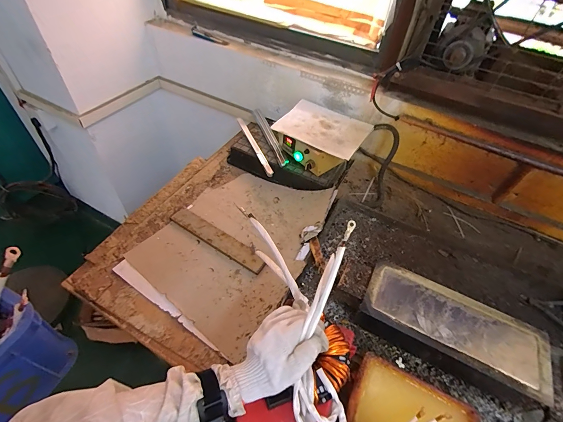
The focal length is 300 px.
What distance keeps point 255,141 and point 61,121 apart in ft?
2.767

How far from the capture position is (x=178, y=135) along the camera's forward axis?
57.47 inches

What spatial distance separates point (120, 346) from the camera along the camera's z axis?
52.27 inches

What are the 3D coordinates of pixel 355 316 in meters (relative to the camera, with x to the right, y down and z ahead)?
(0.160, 0.227, 0.636)

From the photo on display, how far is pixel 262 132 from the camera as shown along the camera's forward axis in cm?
103.9

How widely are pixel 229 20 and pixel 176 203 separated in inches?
27.35

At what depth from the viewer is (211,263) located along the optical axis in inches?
29.91

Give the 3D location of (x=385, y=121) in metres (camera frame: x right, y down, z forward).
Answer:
(0.330, -0.284, 0.934)

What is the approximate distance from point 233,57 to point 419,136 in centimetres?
69.9

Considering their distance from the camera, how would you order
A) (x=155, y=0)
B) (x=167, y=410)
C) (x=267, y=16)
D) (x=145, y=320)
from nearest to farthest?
(x=167, y=410)
(x=145, y=320)
(x=267, y=16)
(x=155, y=0)

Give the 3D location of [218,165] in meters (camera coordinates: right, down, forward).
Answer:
(-0.215, -0.154, 1.004)

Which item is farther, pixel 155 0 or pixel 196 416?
pixel 155 0

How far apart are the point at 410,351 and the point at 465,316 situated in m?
0.130

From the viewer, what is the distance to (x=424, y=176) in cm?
98.3

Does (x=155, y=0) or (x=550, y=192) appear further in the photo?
(x=155, y=0)

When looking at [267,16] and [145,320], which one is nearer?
[145,320]

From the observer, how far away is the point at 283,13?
37.81 inches

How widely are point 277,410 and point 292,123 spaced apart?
29.12 inches

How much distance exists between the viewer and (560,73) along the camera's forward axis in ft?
2.227

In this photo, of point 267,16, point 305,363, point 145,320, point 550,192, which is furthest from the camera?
point 267,16

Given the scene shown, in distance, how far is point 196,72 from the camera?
1.213 m

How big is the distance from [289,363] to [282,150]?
2.342 ft

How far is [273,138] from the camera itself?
999 millimetres
